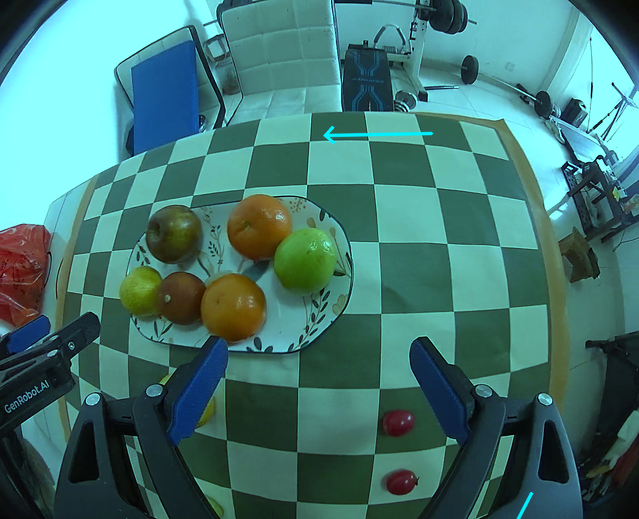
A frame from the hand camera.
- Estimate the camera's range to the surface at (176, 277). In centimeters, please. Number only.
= 19.9
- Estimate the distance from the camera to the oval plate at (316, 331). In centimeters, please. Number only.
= 20.6
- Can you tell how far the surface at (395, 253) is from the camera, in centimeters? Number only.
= 24.4
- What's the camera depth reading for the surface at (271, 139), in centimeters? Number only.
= 30.2
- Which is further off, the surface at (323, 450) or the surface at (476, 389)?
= surface at (323, 450)
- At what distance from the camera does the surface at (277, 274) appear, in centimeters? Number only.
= 20.7
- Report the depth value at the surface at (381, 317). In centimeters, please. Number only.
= 22.9
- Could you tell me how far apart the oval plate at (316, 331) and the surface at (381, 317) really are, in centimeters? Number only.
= 6.7
